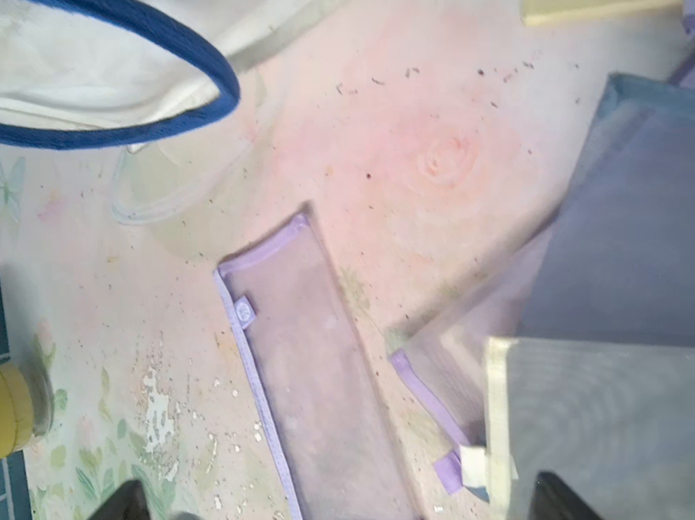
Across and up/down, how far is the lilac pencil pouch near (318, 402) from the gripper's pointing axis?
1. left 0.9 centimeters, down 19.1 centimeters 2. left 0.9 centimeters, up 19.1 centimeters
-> 1. left 0.9 centimeters, down 19.1 centimeters
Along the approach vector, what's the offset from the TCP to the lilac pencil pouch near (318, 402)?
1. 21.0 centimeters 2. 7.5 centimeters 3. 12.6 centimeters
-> 1. 21.0 centimeters
